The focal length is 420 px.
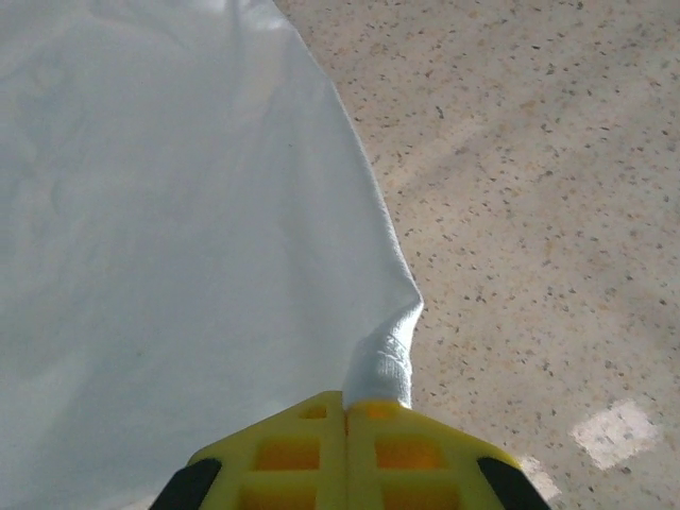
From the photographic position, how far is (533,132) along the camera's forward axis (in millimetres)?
214

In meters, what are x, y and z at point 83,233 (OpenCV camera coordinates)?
(-0.184, -0.019, 0.295)

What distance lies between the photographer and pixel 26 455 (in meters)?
0.293

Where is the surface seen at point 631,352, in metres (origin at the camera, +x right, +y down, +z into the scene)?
(0.137, 0.044, 0.194)

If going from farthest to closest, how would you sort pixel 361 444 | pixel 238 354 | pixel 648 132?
pixel 238 354
pixel 648 132
pixel 361 444

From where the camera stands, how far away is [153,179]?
281 mm

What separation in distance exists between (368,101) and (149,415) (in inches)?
9.43

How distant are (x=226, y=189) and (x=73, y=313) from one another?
5.72 inches

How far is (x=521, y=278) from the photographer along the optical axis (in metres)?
0.211

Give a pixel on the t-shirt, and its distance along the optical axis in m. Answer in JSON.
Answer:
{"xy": [160, 213], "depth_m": 0.277}

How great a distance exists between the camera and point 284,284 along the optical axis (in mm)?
247

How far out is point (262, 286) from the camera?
25.1 cm

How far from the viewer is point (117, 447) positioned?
27.1cm

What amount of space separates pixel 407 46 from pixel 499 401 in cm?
20.1

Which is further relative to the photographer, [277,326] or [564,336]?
[277,326]

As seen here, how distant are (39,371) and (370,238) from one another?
25.8 centimetres

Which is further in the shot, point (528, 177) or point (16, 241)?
point (16, 241)

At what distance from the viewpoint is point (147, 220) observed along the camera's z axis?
0.917 feet
